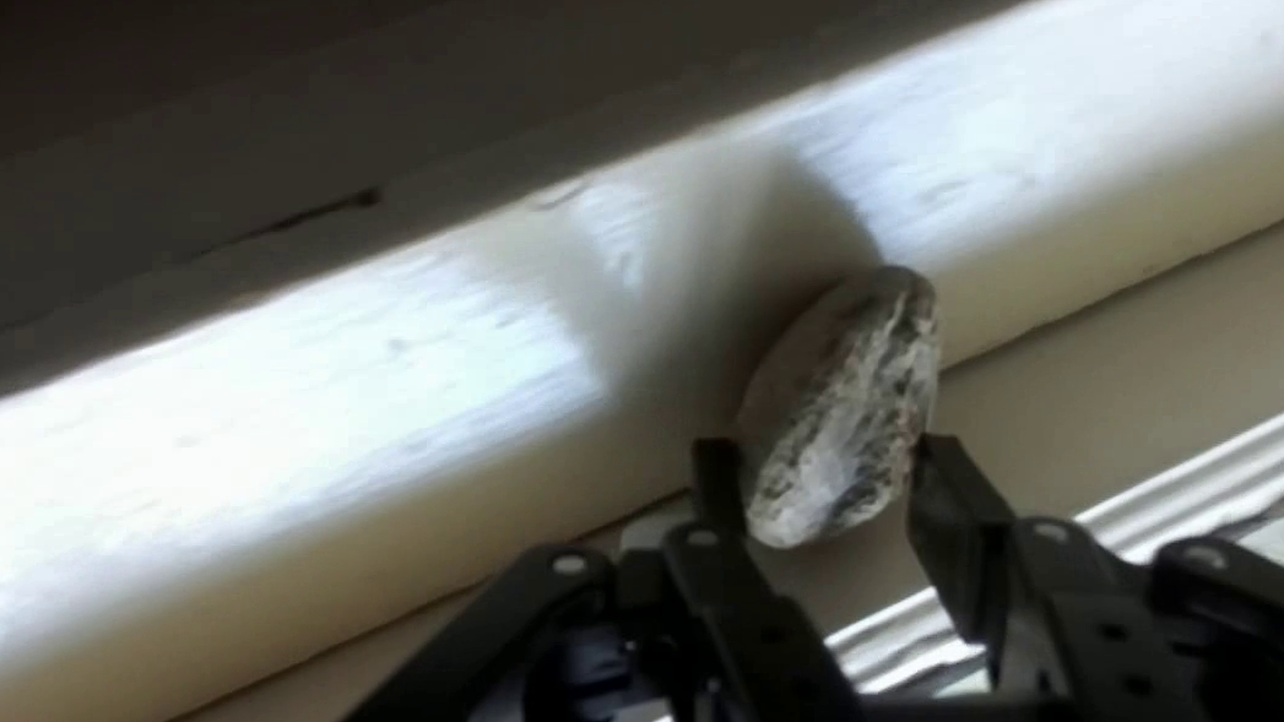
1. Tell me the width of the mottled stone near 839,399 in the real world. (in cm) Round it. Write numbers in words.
three centimetres
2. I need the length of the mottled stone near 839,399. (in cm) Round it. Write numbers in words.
five centimetres
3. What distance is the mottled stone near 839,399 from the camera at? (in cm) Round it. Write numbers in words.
fifteen centimetres
